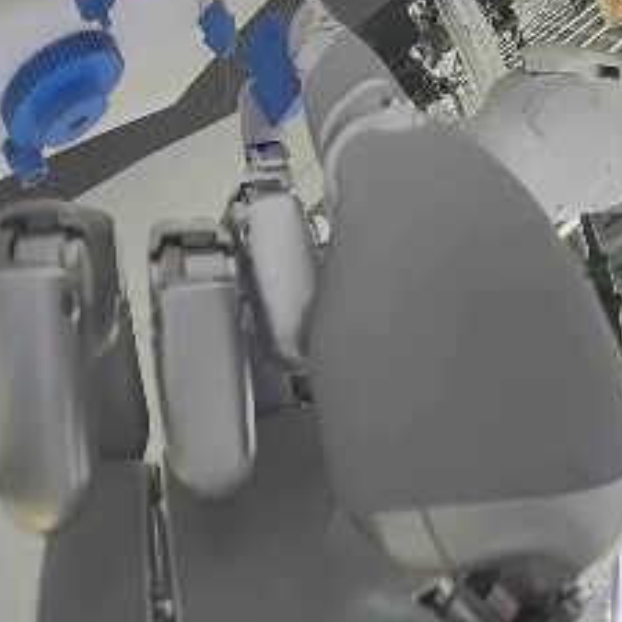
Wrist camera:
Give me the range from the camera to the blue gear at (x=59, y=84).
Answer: 5.2 inches.
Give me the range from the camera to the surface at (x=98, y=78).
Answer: 5.8 inches.
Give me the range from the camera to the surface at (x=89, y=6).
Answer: 3.8 inches.
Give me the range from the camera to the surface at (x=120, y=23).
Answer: 5.5 inches.
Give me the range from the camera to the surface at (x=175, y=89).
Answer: 11.0 inches.
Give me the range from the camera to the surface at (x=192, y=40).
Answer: 8.3 inches.
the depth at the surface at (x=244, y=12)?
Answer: 8.8 inches.
